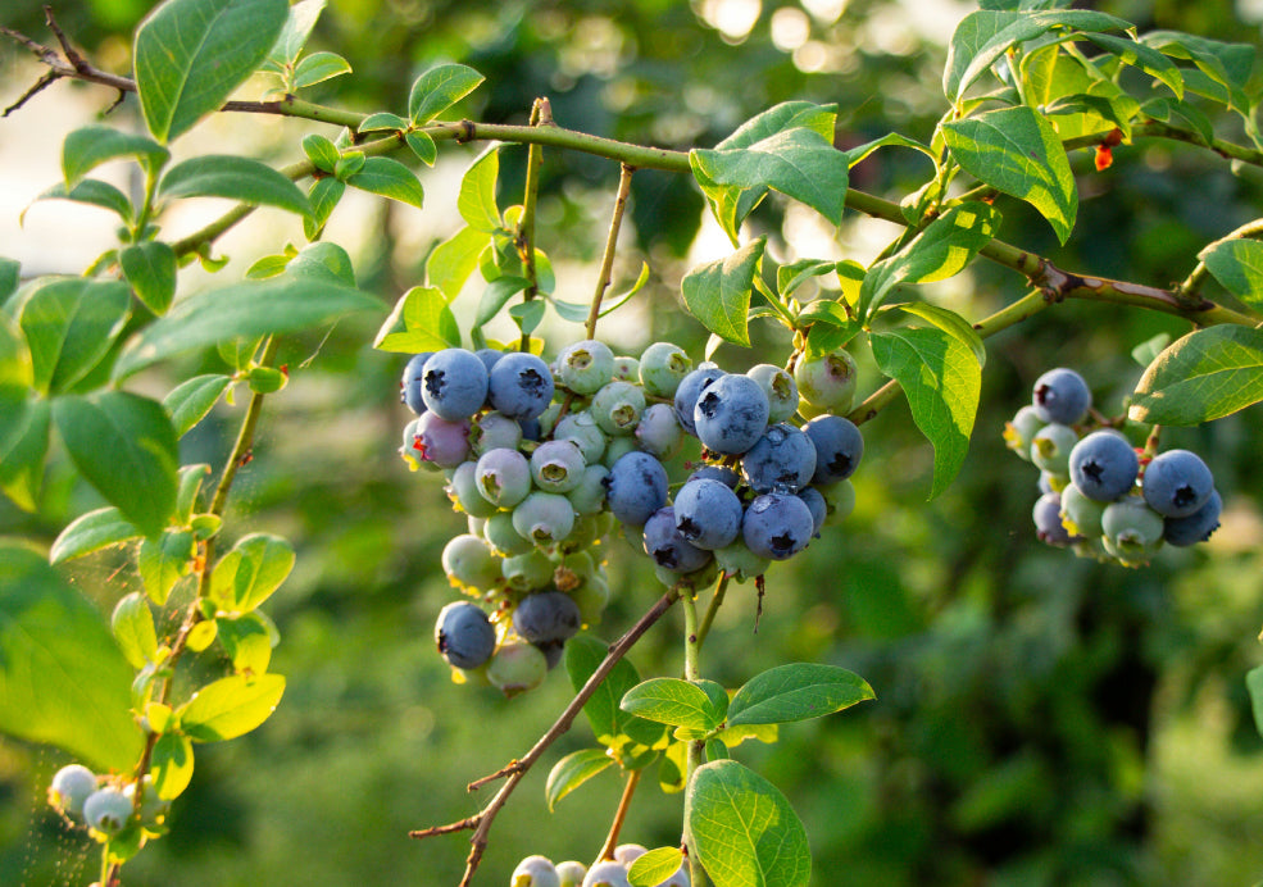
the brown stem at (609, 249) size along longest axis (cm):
3.9
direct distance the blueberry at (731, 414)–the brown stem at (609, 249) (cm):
5.4
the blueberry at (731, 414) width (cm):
1.4
